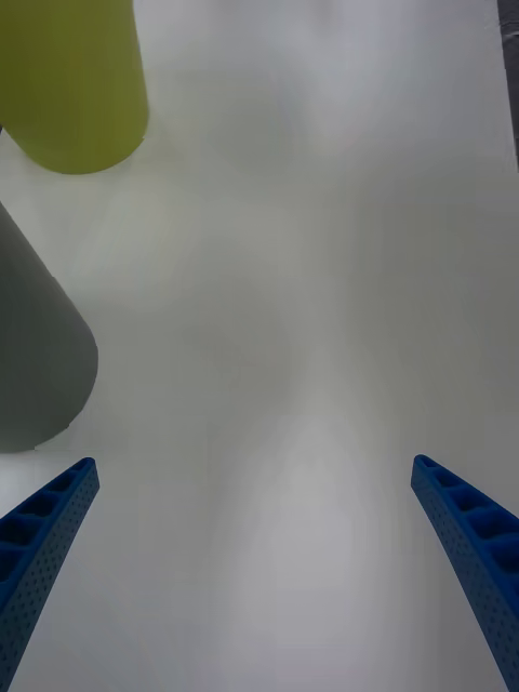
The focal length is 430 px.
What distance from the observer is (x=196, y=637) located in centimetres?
34.1

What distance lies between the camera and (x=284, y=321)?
428 mm

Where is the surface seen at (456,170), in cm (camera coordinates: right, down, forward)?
(23.0, -20.6, 48.9)

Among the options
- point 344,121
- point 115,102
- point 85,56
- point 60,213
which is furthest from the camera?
point 344,121

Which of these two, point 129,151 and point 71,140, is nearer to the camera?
point 71,140

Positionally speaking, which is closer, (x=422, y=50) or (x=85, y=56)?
(x=85, y=56)

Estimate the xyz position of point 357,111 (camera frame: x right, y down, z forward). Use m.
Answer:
(0.121, -0.288, 0.514)

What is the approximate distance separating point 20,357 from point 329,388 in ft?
0.855

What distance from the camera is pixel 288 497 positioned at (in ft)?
1.229

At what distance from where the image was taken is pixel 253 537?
0.364m

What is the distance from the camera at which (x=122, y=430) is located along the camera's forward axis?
1.287 ft

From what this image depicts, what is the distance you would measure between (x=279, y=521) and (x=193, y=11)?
2.107ft

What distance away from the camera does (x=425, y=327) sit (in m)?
0.427

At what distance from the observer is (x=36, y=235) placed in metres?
0.457

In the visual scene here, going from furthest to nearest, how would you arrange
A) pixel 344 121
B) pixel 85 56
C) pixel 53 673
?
pixel 344 121 > pixel 85 56 > pixel 53 673

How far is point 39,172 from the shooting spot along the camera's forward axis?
1.581 ft

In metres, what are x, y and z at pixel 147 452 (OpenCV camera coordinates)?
(-0.100, 0.095, 0.386)

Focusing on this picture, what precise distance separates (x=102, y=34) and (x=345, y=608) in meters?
0.526

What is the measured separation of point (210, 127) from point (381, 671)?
57.0 cm

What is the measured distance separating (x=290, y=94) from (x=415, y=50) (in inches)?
7.17

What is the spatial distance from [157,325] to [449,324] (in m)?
0.294

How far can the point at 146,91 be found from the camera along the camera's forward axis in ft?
1.588

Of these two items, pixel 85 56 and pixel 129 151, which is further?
pixel 129 151
